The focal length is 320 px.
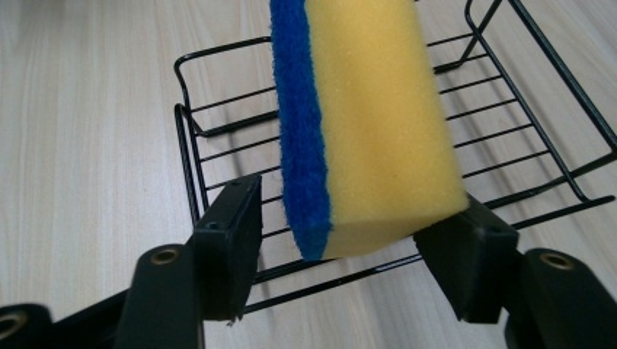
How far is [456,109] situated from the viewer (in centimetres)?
22.6

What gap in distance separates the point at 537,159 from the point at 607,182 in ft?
0.139

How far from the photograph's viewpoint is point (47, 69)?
0.262 metres

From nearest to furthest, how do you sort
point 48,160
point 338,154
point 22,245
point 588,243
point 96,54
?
1. point 338,154
2. point 588,243
3. point 22,245
4. point 48,160
5. point 96,54

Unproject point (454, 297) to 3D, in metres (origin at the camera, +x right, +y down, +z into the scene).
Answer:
(0.036, 0.030, 0.077)

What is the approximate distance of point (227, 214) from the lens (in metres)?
0.076

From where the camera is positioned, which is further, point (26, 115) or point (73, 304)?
point (26, 115)

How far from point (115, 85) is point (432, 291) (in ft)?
0.903

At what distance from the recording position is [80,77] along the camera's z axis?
0.257 meters

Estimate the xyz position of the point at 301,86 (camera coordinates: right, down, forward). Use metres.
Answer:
(-0.001, -0.019, 0.069)

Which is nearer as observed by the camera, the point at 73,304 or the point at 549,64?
the point at 73,304

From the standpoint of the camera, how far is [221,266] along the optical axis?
70 mm

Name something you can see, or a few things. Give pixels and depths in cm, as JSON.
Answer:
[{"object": "sponge", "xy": [371, 124], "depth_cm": 6.6}, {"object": "rack", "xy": [510, 131], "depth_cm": 21.6}]

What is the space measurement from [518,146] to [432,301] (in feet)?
0.397

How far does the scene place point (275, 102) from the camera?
0.236 m

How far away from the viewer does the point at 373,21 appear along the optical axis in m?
0.073

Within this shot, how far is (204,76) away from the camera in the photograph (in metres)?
0.248

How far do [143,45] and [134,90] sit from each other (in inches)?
1.78
